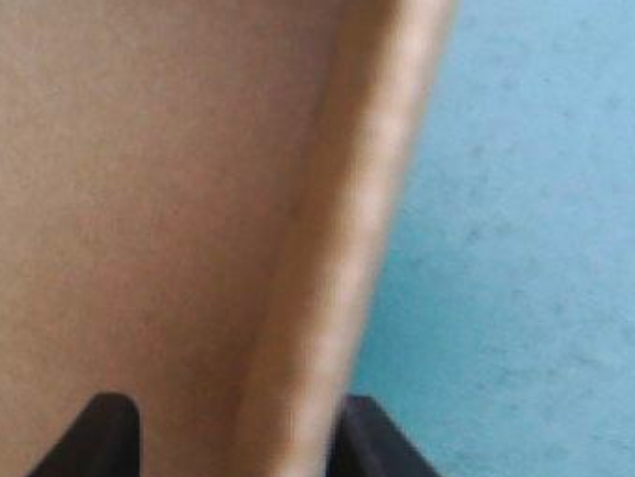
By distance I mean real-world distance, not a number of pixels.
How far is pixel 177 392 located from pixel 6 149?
6.0cm

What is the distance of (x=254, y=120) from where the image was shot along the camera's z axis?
181 mm

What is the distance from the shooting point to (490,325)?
0.627 feet

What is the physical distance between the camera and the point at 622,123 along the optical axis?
0.187 meters

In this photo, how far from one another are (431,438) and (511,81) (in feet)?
0.243

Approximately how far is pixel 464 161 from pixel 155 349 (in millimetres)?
73

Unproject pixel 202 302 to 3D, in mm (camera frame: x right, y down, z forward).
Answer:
(-23, 13, 185)

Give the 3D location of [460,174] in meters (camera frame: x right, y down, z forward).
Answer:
(0.028, -0.013, 0.188)

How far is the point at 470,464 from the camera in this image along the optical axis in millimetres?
194

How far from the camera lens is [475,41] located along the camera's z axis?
185mm

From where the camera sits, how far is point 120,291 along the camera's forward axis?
7.26 inches

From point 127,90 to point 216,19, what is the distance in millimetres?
23

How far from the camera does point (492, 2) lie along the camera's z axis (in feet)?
0.603

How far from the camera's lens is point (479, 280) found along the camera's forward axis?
0.190 m

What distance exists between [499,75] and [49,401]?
11.2 cm

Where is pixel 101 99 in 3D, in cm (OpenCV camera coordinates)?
(-4.3, -2.8, 18.0)

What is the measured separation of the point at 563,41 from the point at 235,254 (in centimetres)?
7.6

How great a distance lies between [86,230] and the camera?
18.3 cm
